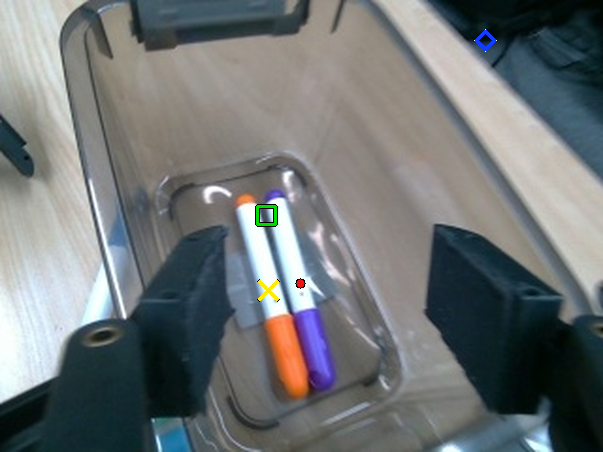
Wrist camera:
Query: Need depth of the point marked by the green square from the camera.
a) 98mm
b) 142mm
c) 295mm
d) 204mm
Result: c) 295mm
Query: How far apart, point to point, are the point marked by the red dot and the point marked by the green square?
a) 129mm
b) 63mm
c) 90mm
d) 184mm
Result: b) 63mm
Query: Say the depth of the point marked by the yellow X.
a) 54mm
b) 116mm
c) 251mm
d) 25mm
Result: c) 251mm
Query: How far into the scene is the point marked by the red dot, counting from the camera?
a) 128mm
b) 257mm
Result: b) 257mm
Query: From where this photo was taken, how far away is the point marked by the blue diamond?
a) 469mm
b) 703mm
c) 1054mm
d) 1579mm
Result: d) 1579mm
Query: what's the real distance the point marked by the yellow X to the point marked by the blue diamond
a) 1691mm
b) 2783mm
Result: a) 1691mm
